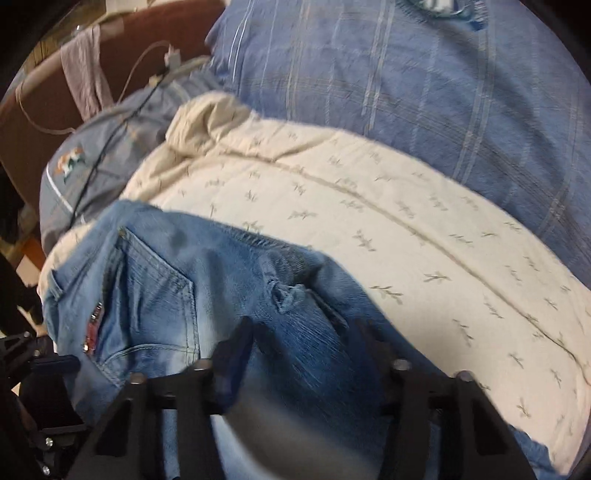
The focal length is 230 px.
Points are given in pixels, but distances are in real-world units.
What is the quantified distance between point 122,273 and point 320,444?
0.182 meters

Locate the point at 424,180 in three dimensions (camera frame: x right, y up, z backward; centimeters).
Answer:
(15.2, 9.7, -23.4)

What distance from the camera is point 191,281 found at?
5.64 inches

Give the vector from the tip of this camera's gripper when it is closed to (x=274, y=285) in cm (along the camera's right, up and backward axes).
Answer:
(-1.6, 2.1, -0.5)

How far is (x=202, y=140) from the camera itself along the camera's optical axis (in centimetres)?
30.4

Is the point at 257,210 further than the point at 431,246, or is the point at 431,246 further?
the point at 257,210

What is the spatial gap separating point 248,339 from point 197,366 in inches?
1.17

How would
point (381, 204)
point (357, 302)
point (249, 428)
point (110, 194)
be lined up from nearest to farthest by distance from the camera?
point (249, 428) → point (357, 302) → point (381, 204) → point (110, 194)

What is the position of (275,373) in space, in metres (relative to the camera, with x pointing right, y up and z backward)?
(-0.013, -0.062, -0.114)

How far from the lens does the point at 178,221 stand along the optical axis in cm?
17.3

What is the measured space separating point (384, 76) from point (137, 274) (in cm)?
36.3

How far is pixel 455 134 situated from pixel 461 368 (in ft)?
0.860

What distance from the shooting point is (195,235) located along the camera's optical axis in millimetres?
165

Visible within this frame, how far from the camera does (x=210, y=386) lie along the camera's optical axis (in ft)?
0.222

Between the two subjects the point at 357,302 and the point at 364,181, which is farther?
the point at 364,181

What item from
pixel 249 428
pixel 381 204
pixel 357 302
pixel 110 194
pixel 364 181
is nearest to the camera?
pixel 249 428

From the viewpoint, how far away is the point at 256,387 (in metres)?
0.113

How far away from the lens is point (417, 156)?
0.250m

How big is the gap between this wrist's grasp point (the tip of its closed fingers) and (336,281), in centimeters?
3.5

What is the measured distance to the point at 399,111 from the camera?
0.233 meters

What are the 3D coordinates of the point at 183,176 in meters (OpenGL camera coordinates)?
(-0.176, 0.127, -0.295)

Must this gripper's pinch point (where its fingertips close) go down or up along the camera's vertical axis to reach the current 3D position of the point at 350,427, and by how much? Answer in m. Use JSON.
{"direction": "down", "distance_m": 0.049}

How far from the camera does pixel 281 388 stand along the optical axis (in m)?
0.111

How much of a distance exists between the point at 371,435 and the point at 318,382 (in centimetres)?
4.2

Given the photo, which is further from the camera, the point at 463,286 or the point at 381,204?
the point at 381,204

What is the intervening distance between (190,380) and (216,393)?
0.010m

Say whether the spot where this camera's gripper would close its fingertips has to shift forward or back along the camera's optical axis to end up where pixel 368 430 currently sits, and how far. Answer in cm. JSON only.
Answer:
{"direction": "back", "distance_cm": 4.2}
